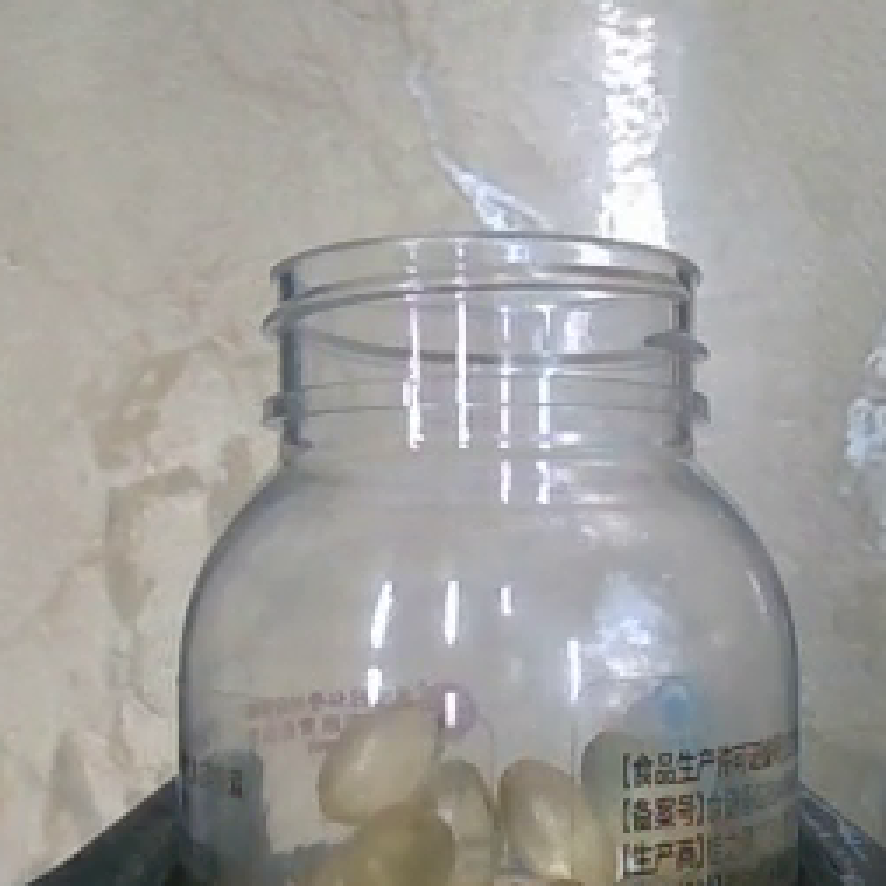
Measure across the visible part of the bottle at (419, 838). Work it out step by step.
True size ≈ 4.8 cm
Opposite edges: (183, 838), (793, 838)
Size in pixels = 793 - 183 = 610 px
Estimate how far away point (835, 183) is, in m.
0.204
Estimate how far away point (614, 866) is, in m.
0.098
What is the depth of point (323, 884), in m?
0.099
